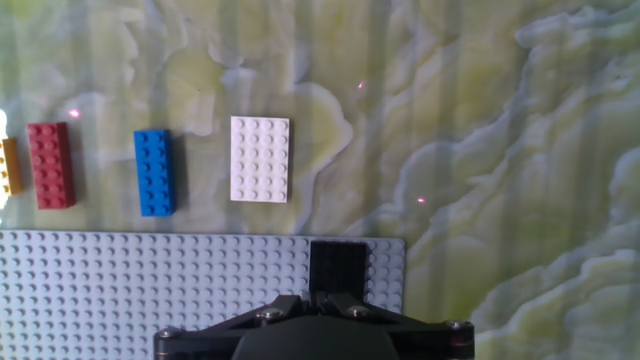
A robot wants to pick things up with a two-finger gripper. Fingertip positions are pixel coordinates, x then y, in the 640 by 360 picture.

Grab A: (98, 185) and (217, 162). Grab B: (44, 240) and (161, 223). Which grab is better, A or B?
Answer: A

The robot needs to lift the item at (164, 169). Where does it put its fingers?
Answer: [[122, 172], [192, 171]]

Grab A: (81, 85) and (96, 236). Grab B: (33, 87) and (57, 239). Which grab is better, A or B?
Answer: B

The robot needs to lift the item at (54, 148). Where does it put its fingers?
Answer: [[45, 105], [61, 222]]

